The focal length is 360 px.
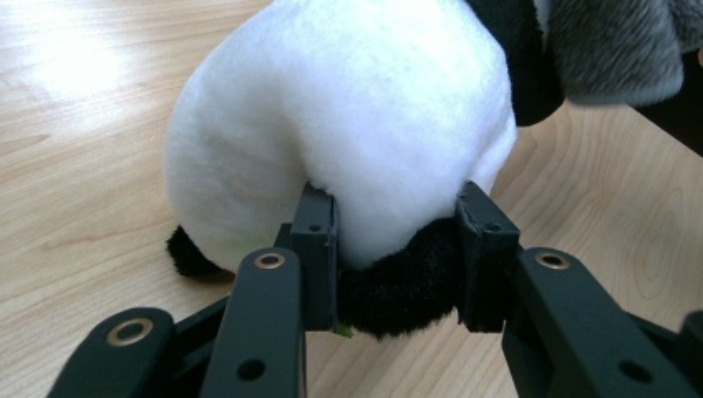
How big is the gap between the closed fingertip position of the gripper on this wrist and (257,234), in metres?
0.043

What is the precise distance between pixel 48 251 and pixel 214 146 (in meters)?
0.102

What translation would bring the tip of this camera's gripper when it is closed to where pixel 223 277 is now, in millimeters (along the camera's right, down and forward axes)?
(-67, 33, 49)

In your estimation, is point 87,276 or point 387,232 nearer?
point 387,232

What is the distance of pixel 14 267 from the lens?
0.138m

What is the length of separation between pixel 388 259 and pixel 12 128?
195 mm

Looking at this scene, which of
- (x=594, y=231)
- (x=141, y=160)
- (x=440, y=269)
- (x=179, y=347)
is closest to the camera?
(x=179, y=347)

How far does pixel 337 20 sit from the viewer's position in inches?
3.93

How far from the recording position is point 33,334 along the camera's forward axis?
0.420 ft

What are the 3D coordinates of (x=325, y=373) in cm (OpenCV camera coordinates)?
(-1.1, 7.3, 15.1)

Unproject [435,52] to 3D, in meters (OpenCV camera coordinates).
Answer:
(0.024, -0.042, 0.102)

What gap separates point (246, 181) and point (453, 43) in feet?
0.237

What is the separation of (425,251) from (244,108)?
0.191 feet

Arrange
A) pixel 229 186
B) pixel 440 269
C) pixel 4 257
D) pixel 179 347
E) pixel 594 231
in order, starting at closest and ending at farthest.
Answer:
pixel 179 347
pixel 440 269
pixel 229 186
pixel 4 257
pixel 594 231

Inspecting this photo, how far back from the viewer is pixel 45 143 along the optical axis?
0.561ft

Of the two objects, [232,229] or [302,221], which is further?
[232,229]

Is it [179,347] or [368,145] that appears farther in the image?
[368,145]

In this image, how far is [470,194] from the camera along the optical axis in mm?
94

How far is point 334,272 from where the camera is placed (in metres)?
0.080

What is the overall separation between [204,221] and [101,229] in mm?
68

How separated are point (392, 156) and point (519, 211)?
0.196 metres

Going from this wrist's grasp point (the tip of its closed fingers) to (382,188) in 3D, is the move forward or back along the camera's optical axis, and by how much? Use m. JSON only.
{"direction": "back", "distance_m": 0.023}

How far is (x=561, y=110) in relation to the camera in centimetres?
36.4

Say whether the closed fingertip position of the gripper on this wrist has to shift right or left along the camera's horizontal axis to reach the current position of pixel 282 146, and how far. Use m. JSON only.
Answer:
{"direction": "left", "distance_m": 0.028}

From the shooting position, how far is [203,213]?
0.120 metres

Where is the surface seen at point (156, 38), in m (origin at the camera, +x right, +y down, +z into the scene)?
(-0.130, -0.107, 0.238)

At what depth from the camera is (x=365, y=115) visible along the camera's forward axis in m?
0.099
